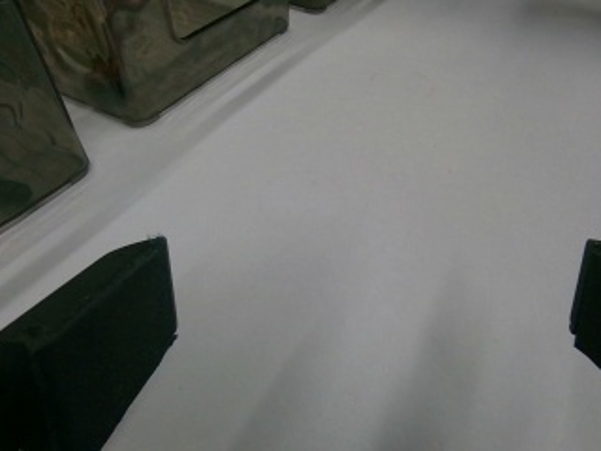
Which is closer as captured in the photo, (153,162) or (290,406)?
(290,406)

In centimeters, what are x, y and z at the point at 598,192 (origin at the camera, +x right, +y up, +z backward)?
(15.1, 1.7, -19.3)

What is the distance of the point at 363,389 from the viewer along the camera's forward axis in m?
0.132

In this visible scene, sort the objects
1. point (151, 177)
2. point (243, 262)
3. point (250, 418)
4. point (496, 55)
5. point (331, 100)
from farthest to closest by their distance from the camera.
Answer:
point (496, 55)
point (331, 100)
point (151, 177)
point (243, 262)
point (250, 418)

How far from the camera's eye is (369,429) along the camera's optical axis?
12.4cm

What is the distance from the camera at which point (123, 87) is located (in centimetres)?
20.4

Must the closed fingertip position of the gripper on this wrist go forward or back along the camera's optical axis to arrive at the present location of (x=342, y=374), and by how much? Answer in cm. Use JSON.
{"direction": "forward", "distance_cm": 2.3}

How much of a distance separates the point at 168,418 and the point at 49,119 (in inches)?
4.97

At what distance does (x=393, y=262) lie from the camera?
165 mm

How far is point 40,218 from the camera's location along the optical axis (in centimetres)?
17.9

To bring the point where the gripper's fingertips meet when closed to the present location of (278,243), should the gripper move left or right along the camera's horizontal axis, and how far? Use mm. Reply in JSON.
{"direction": "left", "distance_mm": 28}

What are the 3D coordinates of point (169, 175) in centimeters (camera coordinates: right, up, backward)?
(-6.1, 2.3, -19.7)

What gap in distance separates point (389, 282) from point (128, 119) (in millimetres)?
156

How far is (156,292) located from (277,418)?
0.068m

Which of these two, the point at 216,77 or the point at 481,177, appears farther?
the point at 216,77

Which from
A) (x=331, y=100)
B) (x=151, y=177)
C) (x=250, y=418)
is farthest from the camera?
(x=331, y=100)

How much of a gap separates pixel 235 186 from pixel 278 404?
0.101 meters

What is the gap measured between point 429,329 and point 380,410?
3.5cm

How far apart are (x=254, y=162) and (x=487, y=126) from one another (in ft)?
0.442

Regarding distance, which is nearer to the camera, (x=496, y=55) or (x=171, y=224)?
(x=171, y=224)

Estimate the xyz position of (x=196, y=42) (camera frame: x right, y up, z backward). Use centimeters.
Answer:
(-5.6, 9.9, -22.6)

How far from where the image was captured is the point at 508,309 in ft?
0.494

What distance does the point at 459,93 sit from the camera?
0.250 m

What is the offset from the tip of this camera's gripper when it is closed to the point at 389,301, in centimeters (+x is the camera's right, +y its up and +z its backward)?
(1.4, -2.1, -4.1)

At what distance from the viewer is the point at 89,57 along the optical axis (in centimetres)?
20.1

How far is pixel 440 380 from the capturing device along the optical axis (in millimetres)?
133

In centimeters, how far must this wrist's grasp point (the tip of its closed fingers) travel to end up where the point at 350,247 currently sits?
5.8
